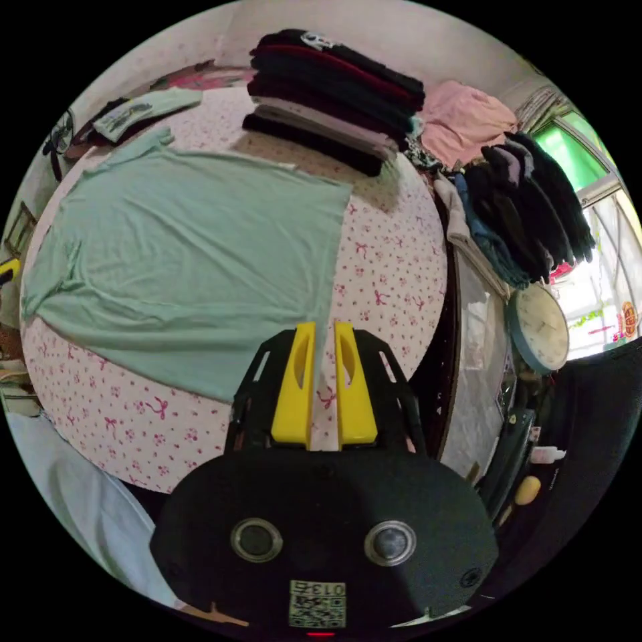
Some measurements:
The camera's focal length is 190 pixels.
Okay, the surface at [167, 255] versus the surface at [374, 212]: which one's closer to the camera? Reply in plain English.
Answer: The surface at [167, 255] is nearer the lens.
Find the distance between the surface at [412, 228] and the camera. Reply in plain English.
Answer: The camera is 39.5 cm from the surface at [412, 228].
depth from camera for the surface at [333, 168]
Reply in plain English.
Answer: The depth is 35.6 cm.
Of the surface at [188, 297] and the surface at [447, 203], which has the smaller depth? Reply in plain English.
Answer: Should be the surface at [188, 297].
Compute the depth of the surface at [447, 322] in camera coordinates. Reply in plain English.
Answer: The camera is 38.2 cm from the surface at [447, 322].
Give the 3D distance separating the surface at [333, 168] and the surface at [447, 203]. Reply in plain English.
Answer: Estimated: 37.0 cm.
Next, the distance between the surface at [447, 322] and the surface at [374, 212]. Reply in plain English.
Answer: Around 30.0 cm, point to point.
